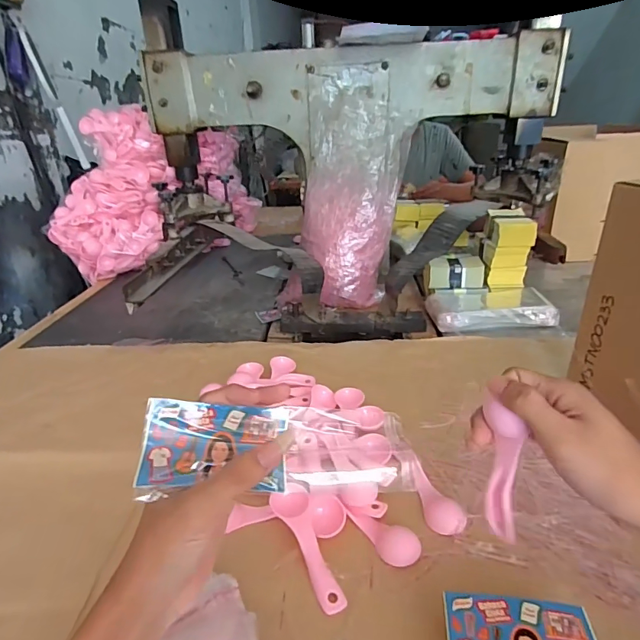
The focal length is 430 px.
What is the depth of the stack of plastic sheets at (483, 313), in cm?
72.9
